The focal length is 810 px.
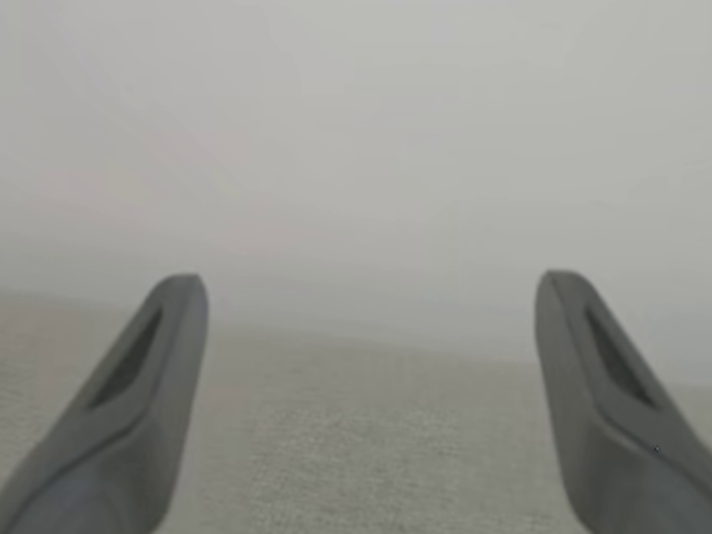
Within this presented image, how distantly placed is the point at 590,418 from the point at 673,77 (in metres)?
0.416

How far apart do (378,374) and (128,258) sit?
0.909ft

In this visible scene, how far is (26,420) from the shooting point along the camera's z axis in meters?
0.377

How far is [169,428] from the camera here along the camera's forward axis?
0.298 ft

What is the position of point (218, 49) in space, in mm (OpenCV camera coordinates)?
(-88, -138, 503)

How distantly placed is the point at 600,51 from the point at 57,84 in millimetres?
356

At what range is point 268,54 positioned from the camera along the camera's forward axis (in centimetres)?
49.7

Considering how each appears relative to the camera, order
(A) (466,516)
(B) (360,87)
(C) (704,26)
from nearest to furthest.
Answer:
1. (A) (466,516)
2. (C) (704,26)
3. (B) (360,87)

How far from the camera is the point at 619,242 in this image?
0.513 m

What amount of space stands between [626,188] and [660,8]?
11.2 cm

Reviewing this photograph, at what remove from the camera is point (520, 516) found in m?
0.325

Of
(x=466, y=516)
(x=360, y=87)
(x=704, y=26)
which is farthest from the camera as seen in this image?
(x=360, y=87)

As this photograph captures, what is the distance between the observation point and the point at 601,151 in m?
0.483

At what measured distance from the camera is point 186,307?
101mm

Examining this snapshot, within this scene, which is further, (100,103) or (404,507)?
(100,103)

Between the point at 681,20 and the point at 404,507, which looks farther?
the point at 681,20

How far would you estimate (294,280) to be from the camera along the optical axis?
584 millimetres

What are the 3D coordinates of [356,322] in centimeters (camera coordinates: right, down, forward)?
(0.1, 3.8, 59.0)

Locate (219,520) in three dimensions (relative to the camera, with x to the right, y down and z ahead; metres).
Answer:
(-0.052, 0.095, 0.323)

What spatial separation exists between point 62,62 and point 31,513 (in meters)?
0.513

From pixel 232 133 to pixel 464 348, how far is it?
0.720ft

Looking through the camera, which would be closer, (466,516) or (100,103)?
(466,516)

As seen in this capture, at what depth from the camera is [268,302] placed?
599 mm
